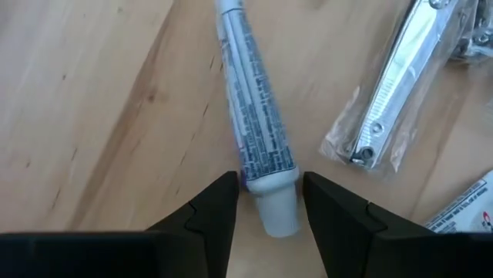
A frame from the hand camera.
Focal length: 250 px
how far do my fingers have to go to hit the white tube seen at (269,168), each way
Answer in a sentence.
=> To land the fingertips on the white tube seen at (269,168), translate the gripper 0.1 inches left, 0.5 inches up and 0.5 inches back.
